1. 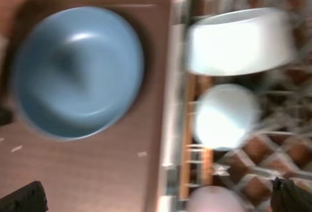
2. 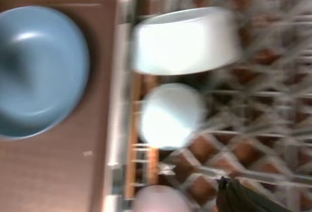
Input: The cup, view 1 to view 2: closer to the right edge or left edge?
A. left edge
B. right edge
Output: A.
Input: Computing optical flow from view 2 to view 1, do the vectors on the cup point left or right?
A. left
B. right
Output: B.
